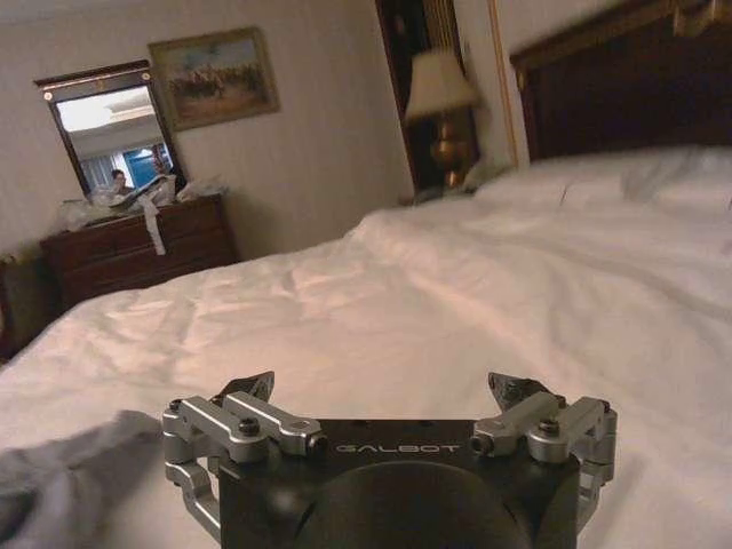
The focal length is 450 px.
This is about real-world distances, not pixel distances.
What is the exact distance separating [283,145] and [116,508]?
11.307 feet

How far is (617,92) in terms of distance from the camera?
5.318ft

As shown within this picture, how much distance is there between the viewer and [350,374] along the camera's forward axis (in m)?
0.668

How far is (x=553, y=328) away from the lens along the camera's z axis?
1.898 ft

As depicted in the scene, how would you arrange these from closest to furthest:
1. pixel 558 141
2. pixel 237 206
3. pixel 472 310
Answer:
1. pixel 472 310
2. pixel 558 141
3. pixel 237 206

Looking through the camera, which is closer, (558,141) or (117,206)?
(558,141)

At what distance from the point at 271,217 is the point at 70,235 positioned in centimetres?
144.4

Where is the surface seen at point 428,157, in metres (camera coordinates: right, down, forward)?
(0.561, -1.004, 3.719)

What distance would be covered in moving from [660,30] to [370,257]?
1.165m

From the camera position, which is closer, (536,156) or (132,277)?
(536,156)

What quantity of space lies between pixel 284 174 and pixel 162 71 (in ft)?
3.782

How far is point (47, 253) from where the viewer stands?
9.525ft

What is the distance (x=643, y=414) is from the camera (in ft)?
1.377

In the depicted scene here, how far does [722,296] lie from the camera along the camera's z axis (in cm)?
52.0

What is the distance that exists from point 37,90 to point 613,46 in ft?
11.725

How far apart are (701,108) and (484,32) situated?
4.314 feet

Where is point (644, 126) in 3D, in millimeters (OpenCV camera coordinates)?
(1000, -535, 1562)

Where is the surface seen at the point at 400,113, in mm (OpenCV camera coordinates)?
(334, -1367, 3716)

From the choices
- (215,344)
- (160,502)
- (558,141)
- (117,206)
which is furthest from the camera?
(117,206)

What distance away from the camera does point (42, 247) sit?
290.2 centimetres

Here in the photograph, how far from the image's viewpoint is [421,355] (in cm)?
67.0

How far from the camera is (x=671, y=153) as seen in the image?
1409 millimetres

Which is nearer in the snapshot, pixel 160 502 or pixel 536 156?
pixel 160 502
